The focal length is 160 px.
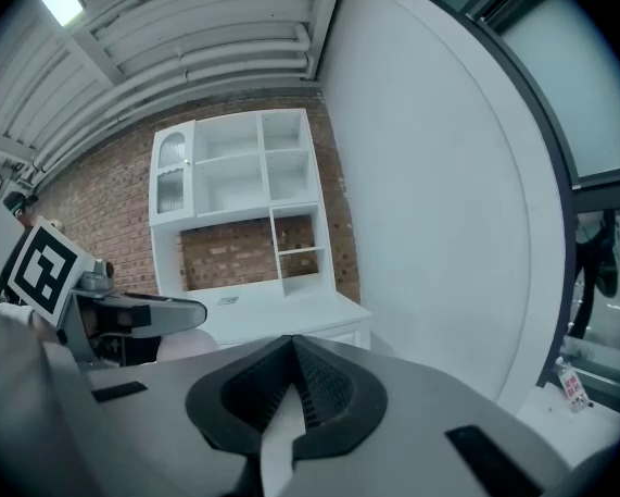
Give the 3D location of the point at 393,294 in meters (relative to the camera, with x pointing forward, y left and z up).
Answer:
(0.864, -0.476, -0.255)

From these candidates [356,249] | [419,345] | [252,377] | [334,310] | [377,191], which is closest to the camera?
[252,377]

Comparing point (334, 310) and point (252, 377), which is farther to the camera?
point (334, 310)

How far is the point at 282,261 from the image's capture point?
114.0 cm

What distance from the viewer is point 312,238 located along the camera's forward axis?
3.872ft

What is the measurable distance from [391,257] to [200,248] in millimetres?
1235

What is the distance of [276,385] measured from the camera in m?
0.08

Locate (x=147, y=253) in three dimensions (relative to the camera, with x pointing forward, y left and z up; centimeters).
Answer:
(94.9, 127.5, -3.4)

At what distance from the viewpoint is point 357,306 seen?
62.4 centimetres

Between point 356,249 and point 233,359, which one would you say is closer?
point 233,359

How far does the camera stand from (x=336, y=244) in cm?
121.8

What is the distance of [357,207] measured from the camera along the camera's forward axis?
3.682ft

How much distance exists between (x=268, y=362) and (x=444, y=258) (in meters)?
0.71

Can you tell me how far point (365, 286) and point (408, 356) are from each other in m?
0.55

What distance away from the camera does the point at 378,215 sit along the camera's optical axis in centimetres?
91.5

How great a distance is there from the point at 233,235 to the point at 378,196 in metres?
0.96

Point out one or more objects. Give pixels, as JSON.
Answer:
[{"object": "ribbed metal ceiling", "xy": [198, 26]}]

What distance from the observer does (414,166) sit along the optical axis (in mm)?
604
